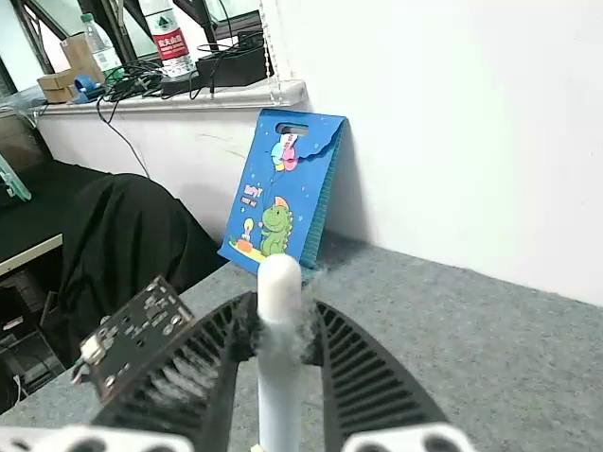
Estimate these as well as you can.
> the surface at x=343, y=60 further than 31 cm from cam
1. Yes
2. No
1
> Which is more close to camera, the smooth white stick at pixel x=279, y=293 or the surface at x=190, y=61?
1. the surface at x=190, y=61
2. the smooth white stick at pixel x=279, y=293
2
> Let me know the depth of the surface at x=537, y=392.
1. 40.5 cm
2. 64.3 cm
1
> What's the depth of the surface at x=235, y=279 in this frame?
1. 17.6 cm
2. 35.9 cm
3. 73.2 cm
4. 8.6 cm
3
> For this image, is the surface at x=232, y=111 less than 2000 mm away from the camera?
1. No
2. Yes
2
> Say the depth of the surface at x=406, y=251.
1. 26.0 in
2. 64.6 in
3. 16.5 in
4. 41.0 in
1
